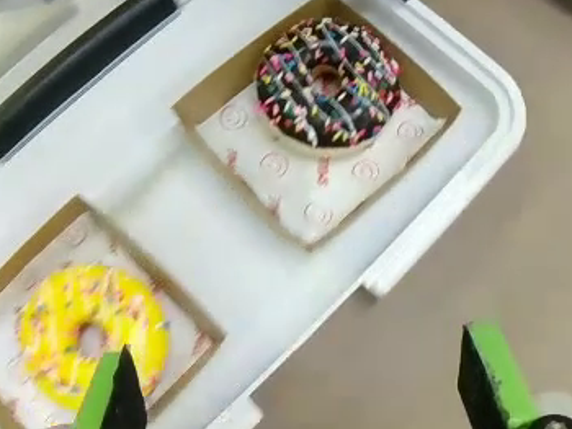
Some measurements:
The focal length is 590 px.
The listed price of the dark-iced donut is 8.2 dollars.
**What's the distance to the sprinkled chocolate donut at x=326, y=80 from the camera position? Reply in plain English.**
Around 365 mm.

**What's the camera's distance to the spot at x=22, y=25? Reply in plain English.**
The camera is 214 mm from the spot at x=22, y=25.

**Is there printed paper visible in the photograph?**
Yes, paper with a reddish printed pattern is visible.

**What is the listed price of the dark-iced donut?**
8.2 dollars

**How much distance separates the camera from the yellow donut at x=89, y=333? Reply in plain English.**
I'd say 347 mm.

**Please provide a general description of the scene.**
Two decorated donuts, one with dark icing and one with yellow icing, rest on printed paper in separate open cardboard trays. The trays sit on a white surface with a raised rim, beside a brownish area. Green and black gripper fingers are visible near the bottom of the view.

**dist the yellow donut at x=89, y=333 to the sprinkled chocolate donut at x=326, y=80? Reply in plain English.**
About 217 mm apart.

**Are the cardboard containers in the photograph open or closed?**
The cardboard containers are open at the top.

